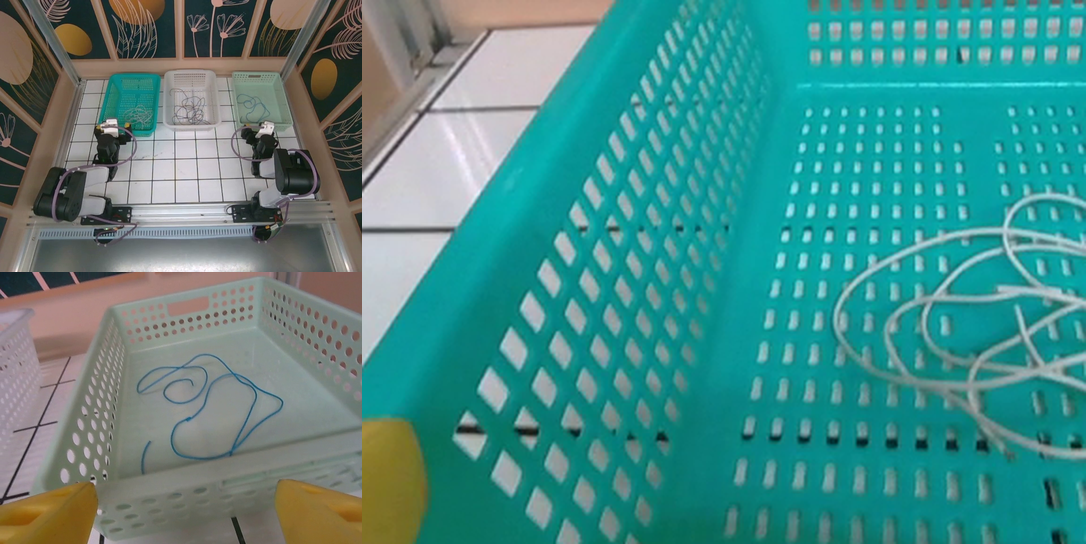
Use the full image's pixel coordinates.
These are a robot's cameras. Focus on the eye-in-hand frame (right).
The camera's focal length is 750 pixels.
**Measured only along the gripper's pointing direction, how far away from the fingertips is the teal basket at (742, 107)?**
roughly 24.1 centimeters

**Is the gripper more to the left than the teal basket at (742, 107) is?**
no

